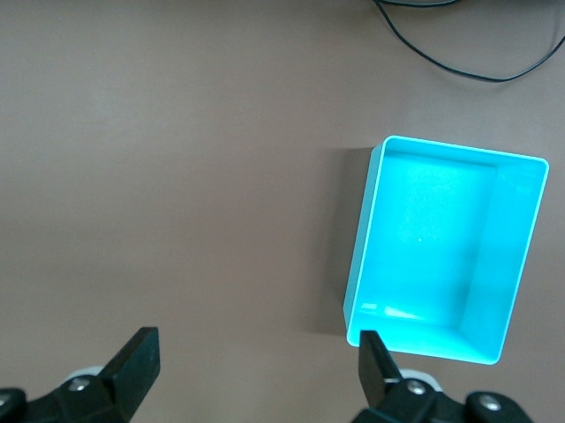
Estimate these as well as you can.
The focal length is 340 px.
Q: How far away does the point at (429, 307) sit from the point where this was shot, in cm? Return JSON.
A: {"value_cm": 61.1}
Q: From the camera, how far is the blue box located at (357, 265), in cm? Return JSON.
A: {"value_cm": 52.6}
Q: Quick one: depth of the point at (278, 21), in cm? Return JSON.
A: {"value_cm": 55.0}
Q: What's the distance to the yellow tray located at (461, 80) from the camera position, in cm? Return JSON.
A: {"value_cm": null}
